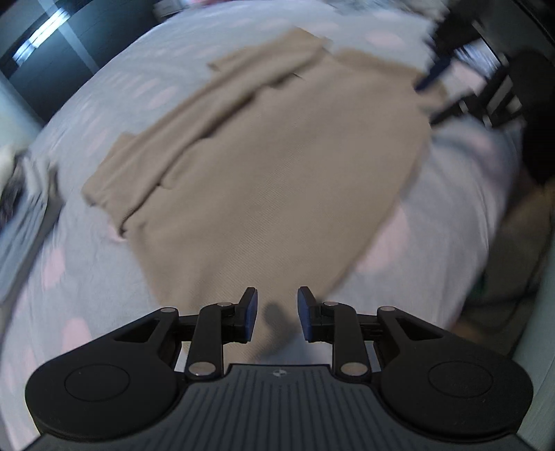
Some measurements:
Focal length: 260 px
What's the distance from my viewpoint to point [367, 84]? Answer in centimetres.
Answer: 28.2 centimetres
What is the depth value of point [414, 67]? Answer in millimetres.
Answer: 278 millimetres
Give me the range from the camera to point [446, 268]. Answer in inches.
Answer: 6.7 inches
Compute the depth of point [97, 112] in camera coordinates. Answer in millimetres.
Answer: 544 millimetres
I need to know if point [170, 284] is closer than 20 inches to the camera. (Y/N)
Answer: Y
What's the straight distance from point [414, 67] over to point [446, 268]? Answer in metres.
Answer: 0.293 metres
